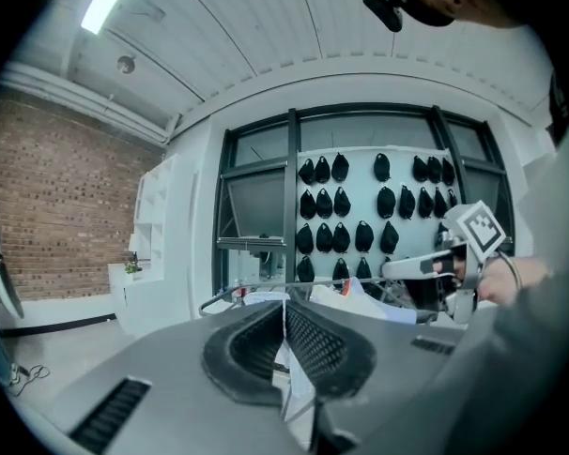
[request] I need the actual distance from the surface at (240, 159) to the surface at (170, 272), not the on-screen one. Report lengths in m.
[reply] 1.586 m
[request] Using depth, how far is the surface at (242, 151) from the surface at (336, 160)? Report lengths in m.
[reply] 1.263 m
[request] How far into the scene is the surface at (170, 272), counting from the camera? Report lengths in m.
[reply] 1.028 m
